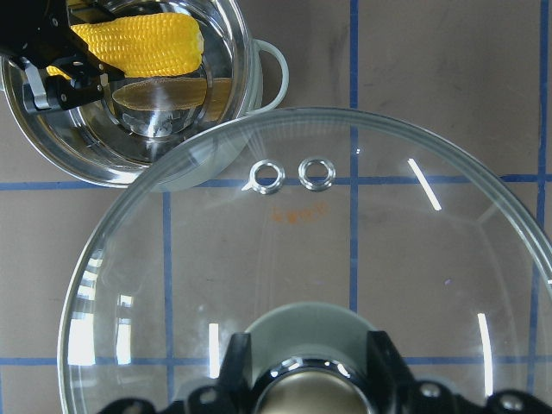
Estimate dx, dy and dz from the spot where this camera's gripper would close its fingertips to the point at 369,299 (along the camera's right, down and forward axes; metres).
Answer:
(0.104, 0.064, 0.359)

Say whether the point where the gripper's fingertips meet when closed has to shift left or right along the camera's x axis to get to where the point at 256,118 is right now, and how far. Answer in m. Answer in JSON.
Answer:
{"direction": "left", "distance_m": 0.022}

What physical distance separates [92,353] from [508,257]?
1.463 feet

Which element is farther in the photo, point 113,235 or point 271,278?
point 271,278

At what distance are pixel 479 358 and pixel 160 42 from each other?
53.9cm

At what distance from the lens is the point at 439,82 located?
49.5cm

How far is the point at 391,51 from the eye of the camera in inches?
19.42

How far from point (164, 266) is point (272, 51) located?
0.859 feet

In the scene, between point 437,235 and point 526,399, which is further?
point 437,235

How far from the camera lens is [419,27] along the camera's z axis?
490mm

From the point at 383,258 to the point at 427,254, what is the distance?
5.6 centimetres

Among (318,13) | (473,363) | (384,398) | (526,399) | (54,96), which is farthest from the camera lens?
(473,363)

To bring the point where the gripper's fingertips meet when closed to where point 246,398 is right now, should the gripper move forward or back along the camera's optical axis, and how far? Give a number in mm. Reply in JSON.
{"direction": "back", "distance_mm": 29}

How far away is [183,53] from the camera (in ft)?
1.332

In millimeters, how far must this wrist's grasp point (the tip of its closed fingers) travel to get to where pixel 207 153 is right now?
105

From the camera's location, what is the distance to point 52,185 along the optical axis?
0.517 metres

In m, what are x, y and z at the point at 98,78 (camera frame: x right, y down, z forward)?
(-0.155, -0.107, 0.337)

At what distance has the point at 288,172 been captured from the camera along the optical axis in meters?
0.233

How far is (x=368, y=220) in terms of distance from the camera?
50.2cm

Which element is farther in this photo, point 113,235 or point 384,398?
point 113,235

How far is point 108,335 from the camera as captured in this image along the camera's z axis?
209mm

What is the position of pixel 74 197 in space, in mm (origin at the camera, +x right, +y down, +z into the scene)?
(-269, -9, 518)

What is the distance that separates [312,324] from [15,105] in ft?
1.239

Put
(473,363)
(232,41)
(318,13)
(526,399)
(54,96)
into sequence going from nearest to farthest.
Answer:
(526,399) → (54,96) → (232,41) → (318,13) → (473,363)

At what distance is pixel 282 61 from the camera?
0.382 m

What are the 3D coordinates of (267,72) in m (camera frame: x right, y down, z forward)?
(-0.017, -0.163, 0.495)

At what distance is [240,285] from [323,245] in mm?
120
